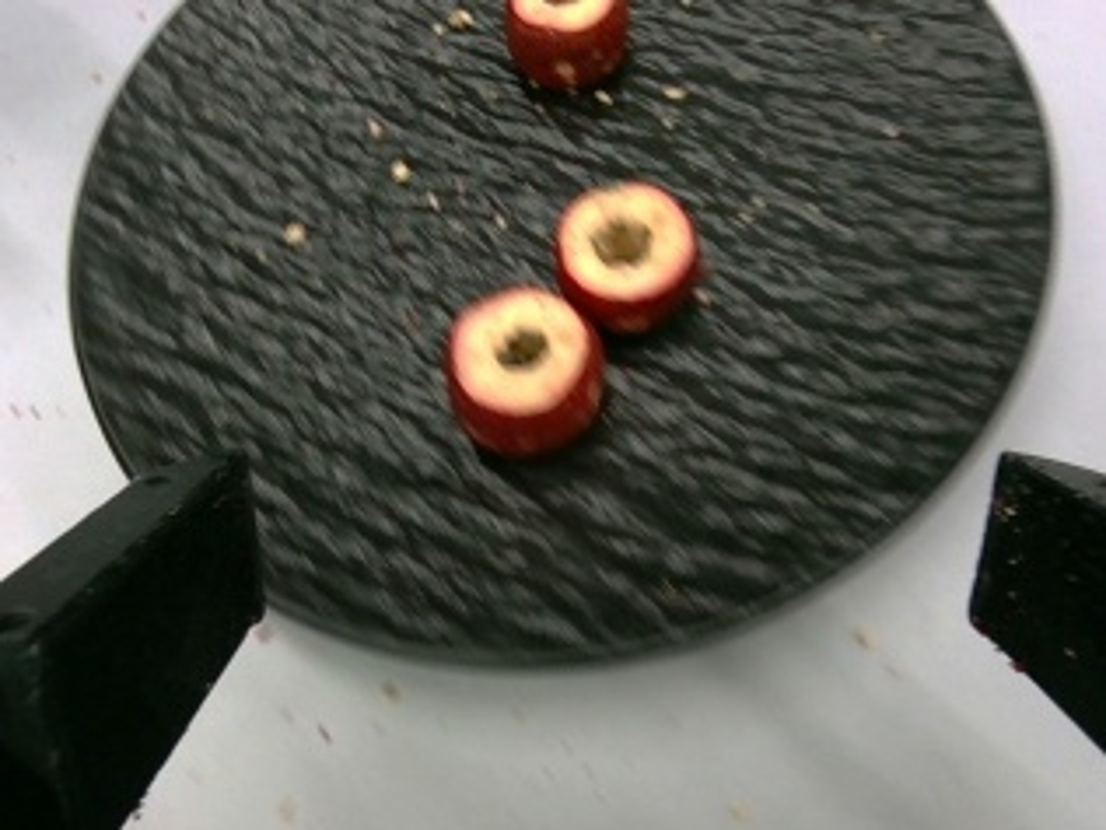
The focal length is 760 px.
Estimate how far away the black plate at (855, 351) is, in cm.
15.0
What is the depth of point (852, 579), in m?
0.149
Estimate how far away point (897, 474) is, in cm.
13.3
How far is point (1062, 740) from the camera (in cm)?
13.5
